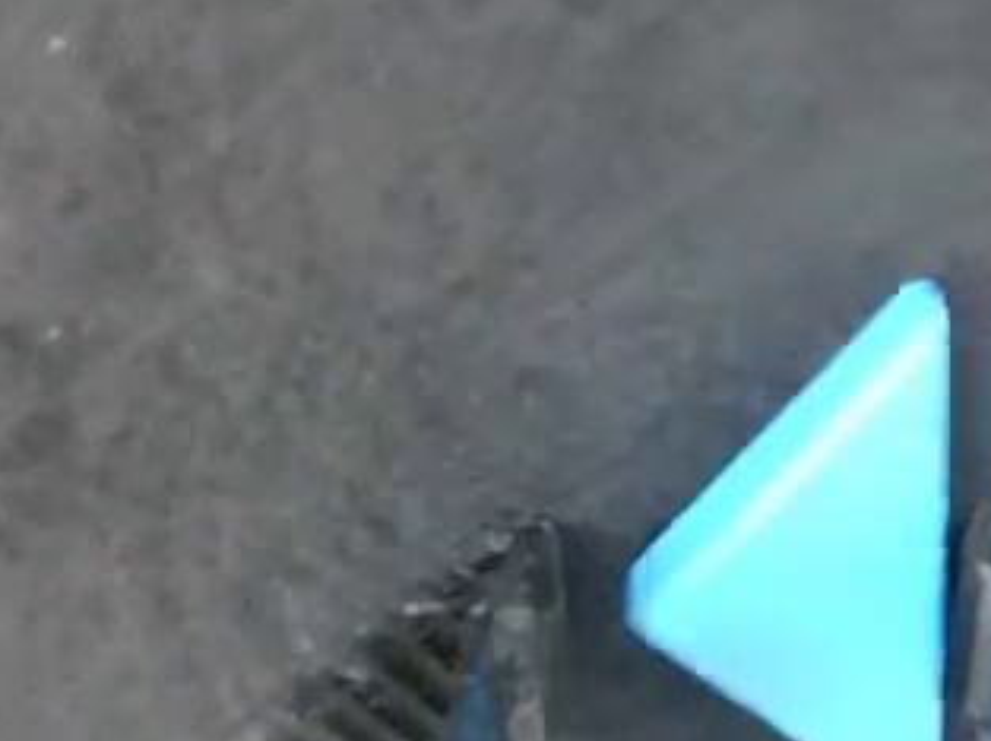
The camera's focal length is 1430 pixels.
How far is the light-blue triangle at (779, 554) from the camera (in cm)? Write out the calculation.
True span ≈ 2.5 cm
Opposite edges: (641, 554), (948, 554)
Span in pixels = 948 - 641 = 307 px
Depth = focal length · true span / span in pixels = 1430 · 2.5 / 307 = 11.6 cm
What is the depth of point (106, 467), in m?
0.11
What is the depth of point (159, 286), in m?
0.11
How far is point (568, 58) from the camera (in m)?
0.10
